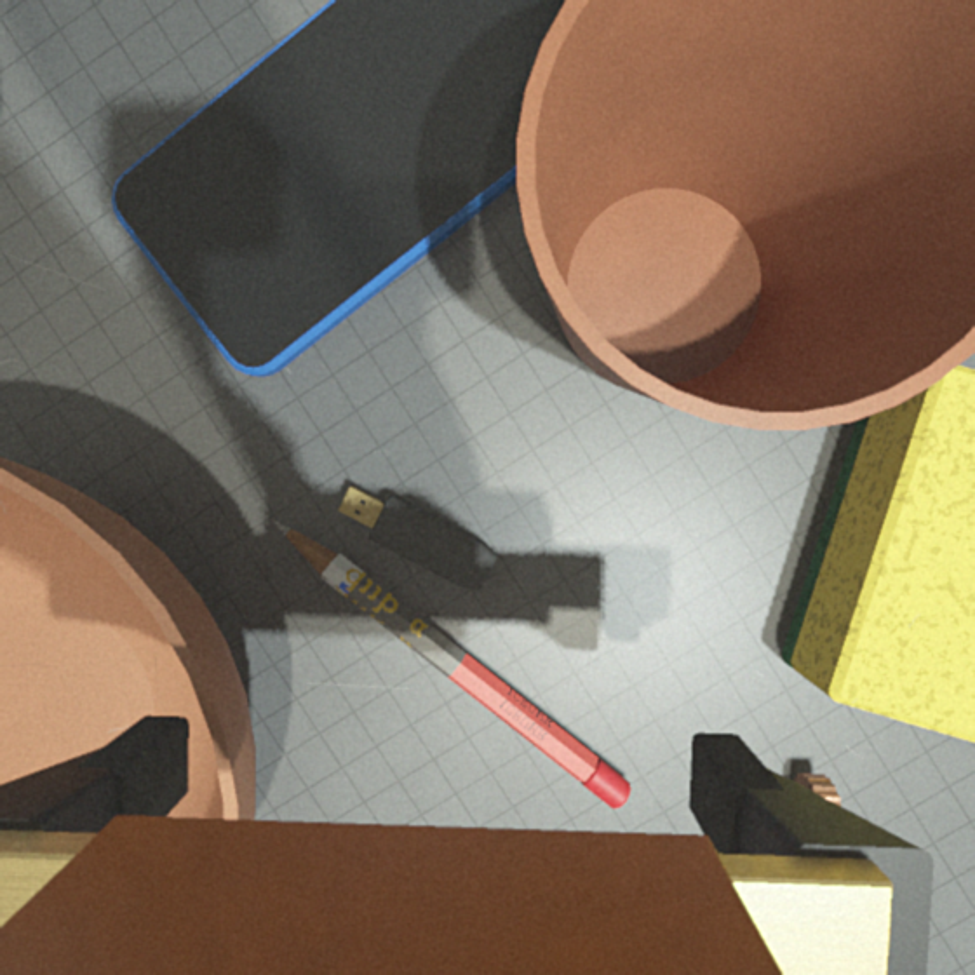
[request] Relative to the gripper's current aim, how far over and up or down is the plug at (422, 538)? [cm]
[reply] Left 1.0 cm, up 3.9 cm
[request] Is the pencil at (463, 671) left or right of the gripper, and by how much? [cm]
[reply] Right 0.2 cm
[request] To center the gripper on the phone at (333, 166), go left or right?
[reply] Left
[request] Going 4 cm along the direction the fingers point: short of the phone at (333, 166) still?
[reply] Yes
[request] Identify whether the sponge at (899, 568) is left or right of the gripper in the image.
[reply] Right
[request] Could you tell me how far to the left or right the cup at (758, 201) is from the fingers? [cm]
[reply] Right 8.5 cm
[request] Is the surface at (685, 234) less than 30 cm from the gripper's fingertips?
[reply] Yes
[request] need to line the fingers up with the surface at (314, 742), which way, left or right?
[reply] Left
